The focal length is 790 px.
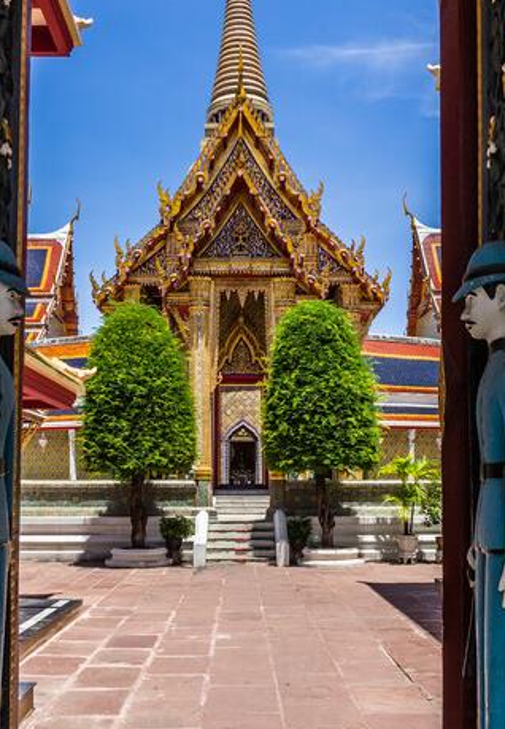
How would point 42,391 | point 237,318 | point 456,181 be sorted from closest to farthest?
point 456,181, point 42,391, point 237,318

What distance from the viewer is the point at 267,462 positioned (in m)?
15.5

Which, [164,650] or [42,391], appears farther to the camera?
[42,391]

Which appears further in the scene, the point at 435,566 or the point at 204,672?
the point at 435,566

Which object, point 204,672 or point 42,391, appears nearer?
point 204,672

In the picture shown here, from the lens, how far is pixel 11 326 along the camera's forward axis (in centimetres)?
276

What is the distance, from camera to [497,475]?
265cm

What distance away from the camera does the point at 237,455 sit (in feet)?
85.6

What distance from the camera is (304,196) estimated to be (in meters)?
17.8

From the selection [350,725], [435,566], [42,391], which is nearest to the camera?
[350,725]

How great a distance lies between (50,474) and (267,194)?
26.9 feet

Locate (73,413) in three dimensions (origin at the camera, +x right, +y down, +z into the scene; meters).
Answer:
(-4.20, 1.15, 18.64)

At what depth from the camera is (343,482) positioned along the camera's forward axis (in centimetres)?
1603

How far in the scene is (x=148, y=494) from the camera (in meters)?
16.0

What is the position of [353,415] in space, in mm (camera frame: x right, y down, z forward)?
(1843, 923, 14548)

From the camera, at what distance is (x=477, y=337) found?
2.76m

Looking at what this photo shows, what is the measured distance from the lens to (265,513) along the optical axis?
53.2 ft

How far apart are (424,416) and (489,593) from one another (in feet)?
52.5

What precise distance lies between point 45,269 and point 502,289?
1867cm

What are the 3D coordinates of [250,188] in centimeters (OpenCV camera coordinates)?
(-5, -390, 1738)

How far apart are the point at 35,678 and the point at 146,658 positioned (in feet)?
3.26

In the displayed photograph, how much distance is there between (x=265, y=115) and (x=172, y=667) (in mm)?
19156

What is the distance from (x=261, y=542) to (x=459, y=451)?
12.3 m
